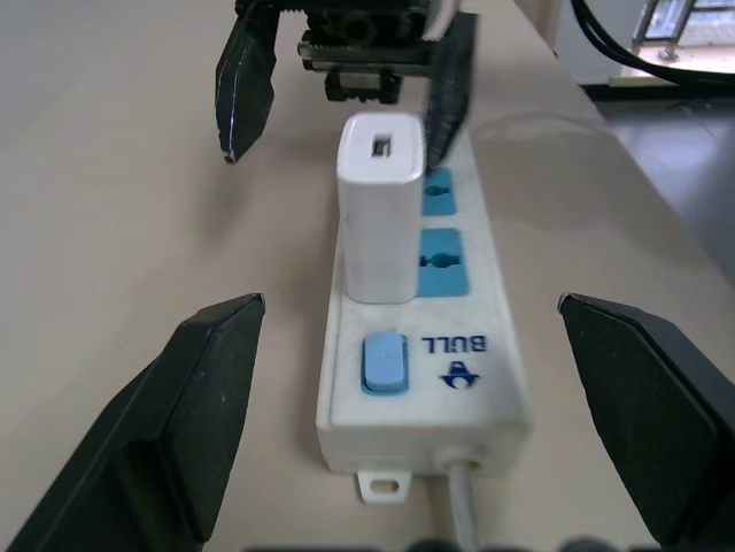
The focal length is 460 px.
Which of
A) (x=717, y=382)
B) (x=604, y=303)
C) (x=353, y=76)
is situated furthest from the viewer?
(x=353, y=76)

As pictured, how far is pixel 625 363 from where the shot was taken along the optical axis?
0.078 meters

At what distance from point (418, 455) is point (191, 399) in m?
0.081

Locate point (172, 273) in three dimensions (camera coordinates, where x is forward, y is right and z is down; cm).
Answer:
(19.9, -8.6, -0.2)

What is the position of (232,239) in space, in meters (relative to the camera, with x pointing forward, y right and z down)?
(0.214, -0.064, -0.018)

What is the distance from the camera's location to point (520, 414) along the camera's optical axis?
4.60 inches

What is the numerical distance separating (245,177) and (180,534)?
0.207 m

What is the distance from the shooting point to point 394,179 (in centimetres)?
11.6

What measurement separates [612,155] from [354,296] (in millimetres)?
199

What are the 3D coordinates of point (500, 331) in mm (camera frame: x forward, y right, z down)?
(135, 39, 16)

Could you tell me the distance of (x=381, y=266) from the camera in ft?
0.442

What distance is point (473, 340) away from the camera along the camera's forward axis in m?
0.133

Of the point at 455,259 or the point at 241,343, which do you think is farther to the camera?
the point at 455,259

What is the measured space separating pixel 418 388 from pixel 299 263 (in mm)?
96

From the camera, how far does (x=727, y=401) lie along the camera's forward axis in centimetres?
6.2

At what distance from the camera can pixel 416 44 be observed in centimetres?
18.0

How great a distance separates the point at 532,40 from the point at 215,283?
33.8 cm

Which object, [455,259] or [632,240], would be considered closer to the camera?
[455,259]

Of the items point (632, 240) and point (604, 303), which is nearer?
point (604, 303)

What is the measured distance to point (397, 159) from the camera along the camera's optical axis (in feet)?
0.400

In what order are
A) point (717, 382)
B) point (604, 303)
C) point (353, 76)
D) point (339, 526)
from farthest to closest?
point (353, 76), point (339, 526), point (604, 303), point (717, 382)

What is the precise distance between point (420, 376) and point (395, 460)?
0.027 metres

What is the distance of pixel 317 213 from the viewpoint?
0.741 feet
